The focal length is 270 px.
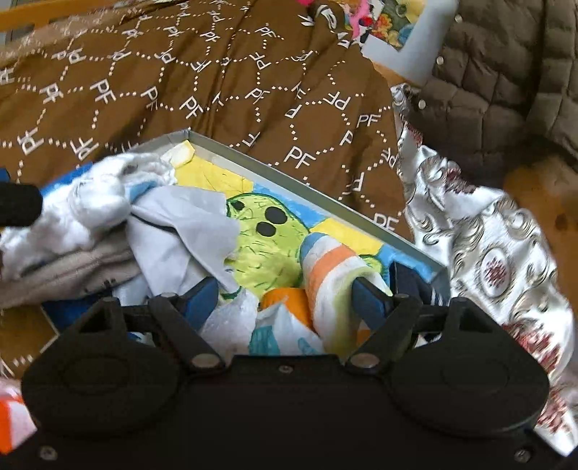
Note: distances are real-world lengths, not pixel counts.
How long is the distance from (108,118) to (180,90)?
121mm

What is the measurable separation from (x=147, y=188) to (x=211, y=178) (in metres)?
0.135

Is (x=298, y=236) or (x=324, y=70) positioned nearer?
(x=298, y=236)

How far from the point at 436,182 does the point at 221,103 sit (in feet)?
1.259

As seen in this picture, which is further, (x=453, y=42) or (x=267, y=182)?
(x=453, y=42)

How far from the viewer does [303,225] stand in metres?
0.274

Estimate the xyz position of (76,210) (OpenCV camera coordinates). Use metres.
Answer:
(-0.127, -0.013, 0.123)

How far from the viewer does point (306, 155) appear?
356mm

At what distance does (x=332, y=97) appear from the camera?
1.222 feet

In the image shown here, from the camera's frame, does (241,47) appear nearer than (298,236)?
No

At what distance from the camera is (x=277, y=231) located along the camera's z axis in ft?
0.837

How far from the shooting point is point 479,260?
1.017 feet

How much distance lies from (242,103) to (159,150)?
147 mm

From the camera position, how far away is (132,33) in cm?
29.7

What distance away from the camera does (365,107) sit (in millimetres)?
381

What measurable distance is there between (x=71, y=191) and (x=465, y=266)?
1.368 ft

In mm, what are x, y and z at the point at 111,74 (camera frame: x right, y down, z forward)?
(-238, -209, 254)

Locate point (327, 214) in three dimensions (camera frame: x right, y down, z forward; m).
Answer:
(0.041, -0.020, 0.299)

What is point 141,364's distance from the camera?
51 millimetres

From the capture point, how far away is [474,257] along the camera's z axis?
31.4 cm

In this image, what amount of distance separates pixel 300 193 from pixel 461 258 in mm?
236
